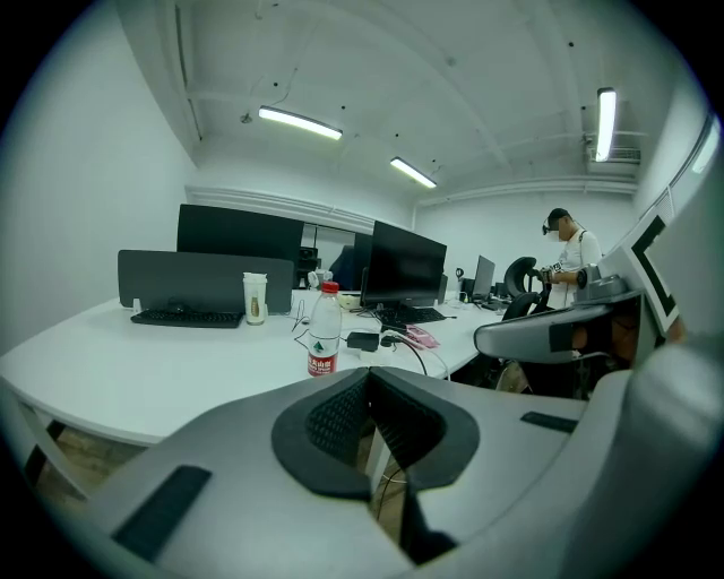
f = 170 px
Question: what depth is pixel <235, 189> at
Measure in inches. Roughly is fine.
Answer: Depth: 87 inches.

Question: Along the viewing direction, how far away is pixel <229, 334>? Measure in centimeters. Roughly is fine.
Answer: 47 centimeters or so.

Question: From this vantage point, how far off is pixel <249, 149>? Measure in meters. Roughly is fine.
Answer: That's 2.26 meters.

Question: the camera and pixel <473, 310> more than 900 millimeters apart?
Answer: Yes

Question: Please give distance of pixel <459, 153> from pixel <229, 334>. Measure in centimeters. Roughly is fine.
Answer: Roughly 404 centimeters.

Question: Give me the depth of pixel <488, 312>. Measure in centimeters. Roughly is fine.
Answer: It's about 128 centimeters away.

